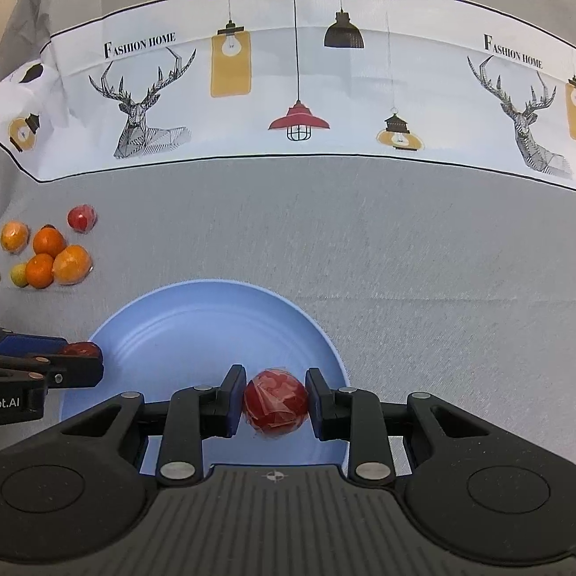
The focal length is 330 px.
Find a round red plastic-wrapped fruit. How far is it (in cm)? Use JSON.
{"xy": [275, 402], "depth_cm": 12.4}
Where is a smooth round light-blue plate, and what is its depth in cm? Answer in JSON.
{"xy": [179, 336], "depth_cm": 24.7}
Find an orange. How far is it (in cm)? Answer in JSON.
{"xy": [73, 262], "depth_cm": 27.8}
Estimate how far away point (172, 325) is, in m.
0.251
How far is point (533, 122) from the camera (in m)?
0.368
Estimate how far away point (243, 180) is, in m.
0.362
